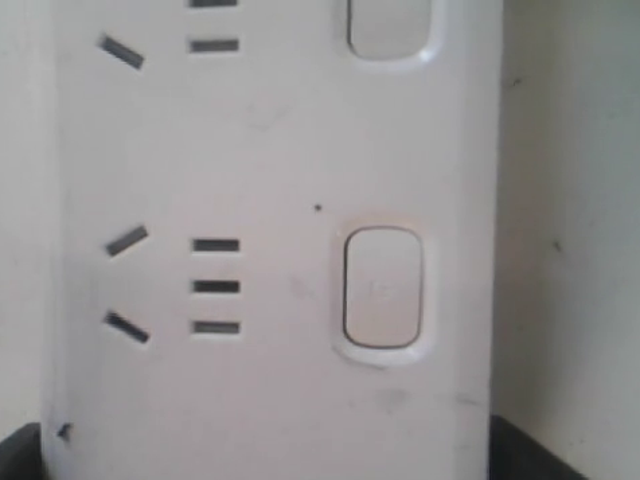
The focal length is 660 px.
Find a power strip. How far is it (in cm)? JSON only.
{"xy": [266, 437], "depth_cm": 9.8}
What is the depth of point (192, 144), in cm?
9.6
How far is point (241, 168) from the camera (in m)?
0.10
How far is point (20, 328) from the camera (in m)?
0.14
